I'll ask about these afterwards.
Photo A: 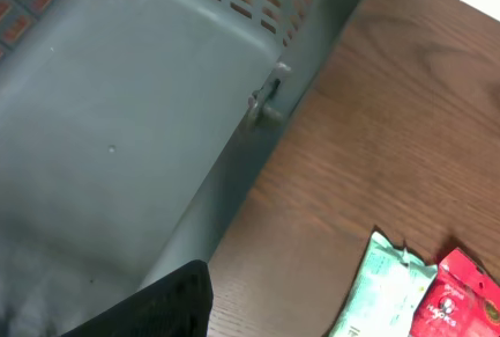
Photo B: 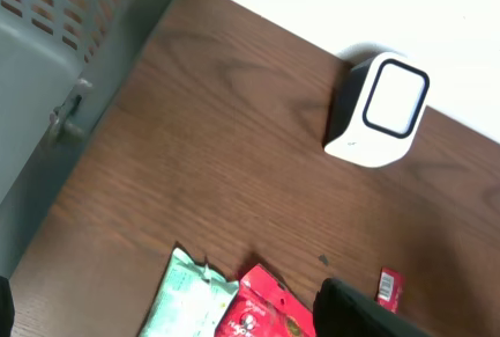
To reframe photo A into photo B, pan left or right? Right
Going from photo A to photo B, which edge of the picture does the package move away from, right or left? Right
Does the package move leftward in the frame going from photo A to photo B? Yes
